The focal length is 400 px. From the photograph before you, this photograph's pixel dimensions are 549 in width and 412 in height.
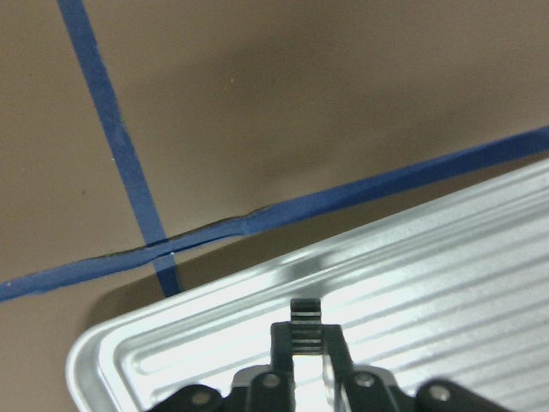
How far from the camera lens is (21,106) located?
173 mm

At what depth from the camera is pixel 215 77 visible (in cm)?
16.9

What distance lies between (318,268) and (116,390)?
0.376 ft

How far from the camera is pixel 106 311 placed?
0.190 metres

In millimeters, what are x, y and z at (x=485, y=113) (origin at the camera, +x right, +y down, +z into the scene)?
(88, -39, 168)

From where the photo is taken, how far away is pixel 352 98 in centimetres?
16.9

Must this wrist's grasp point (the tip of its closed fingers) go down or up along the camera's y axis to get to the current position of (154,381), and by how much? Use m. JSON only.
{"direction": "down", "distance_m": 0.027}

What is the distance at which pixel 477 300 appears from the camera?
0.587 feet

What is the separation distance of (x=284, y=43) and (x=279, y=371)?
4.96 inches

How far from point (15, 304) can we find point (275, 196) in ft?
0.443

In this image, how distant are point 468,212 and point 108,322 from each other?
164mm

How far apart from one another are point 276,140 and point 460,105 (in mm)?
79

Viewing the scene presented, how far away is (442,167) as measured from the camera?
0.173m

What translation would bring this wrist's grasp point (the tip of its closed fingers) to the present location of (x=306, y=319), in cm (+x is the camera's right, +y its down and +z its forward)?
(0.0, -1.4, -0.7)

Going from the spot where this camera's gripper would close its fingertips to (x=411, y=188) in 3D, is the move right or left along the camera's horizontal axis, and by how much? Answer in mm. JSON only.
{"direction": "right", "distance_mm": 47}

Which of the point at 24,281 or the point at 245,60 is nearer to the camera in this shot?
the point at 245,60

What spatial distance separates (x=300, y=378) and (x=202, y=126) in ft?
0.409

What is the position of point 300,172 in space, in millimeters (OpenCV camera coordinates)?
(11, -15, 175)

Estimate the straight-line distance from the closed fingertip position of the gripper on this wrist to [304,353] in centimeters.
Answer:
1.3

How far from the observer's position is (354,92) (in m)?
0.168

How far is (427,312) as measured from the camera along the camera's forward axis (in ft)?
0.592

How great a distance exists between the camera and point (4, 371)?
19.6 cm

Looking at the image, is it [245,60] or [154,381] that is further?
[154,381]

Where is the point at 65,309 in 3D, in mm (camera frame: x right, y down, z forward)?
(-100, 49, 190)
